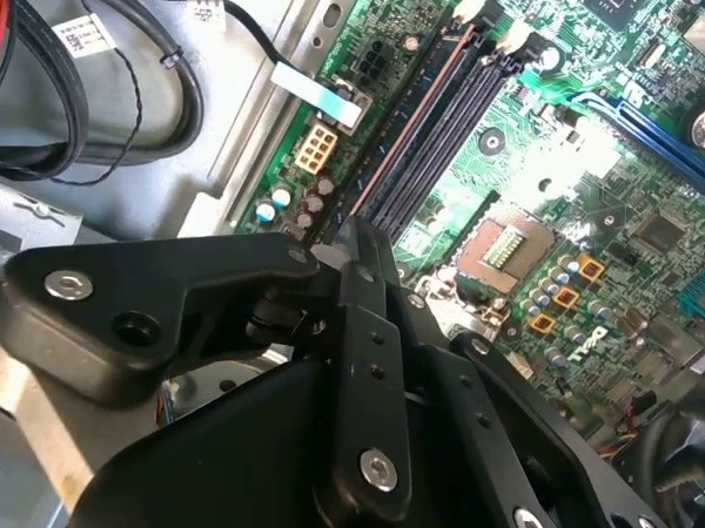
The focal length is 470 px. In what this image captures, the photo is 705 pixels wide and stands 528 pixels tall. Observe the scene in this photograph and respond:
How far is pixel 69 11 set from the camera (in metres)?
0.18

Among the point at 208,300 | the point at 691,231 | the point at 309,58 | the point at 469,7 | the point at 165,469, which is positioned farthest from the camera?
the point at 691,231

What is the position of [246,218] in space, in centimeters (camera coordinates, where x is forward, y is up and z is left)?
(21.1, 2.1, 4.8)

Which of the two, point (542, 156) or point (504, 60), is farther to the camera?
point (542, 156)

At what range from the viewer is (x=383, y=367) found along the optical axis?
83 millimetres

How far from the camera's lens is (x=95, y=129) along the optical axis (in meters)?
0.20

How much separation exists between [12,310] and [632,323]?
0.917 ft

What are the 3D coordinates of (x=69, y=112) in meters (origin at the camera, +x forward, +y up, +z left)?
(0.166, 0.056, 0.103)

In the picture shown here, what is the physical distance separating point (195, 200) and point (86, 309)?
0.15m

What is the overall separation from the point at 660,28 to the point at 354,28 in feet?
0.41

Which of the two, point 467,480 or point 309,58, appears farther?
point 309,58

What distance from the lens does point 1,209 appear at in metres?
0.16

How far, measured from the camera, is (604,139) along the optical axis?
0.679 ft

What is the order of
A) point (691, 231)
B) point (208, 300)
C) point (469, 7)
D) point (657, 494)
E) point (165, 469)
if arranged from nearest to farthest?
1. point (165, 469)
2. point (208, 300)
3. point (469, 7)
4. point (657, 494)
5. point (691, 231)

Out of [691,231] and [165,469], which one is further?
[691,231]

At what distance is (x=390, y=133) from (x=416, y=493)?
0.13 meters

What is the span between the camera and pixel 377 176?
0.17m

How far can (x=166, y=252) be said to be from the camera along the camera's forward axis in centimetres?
8.7

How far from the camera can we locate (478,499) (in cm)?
6.7

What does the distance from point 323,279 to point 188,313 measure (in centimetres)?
3.7

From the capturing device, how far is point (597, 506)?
0.08 m

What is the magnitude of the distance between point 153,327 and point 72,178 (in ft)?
0.56

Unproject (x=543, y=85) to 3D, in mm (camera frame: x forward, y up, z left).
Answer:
(194, 75, -80)
